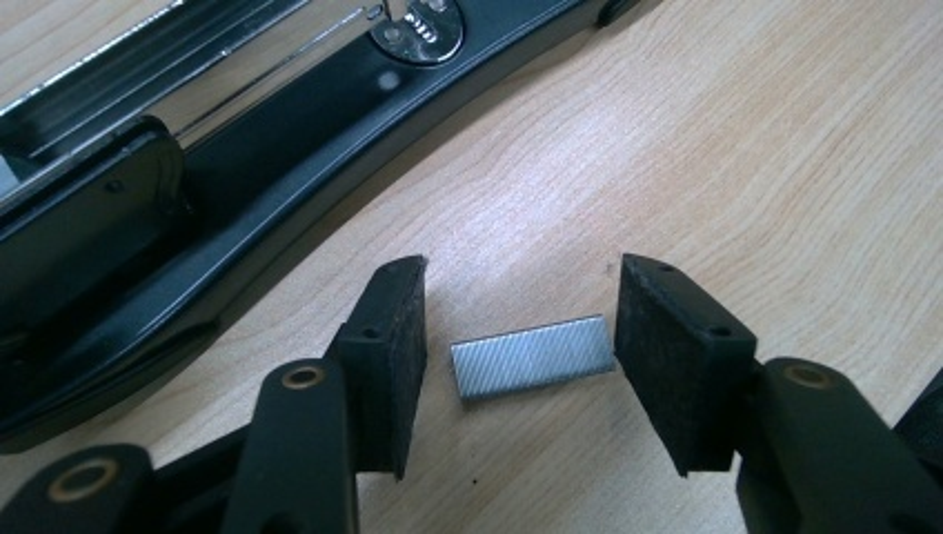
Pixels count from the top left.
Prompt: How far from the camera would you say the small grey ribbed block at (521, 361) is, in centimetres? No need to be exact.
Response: The distance from the camera to the small grey ribbed block at (521, 361) is 11 cm.

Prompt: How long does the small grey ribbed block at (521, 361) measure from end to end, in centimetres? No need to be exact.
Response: At its longest, the small grey ribbed block at (521, 361) measures roughly 4 cm.

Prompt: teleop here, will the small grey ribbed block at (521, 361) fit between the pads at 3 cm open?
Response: Yes.

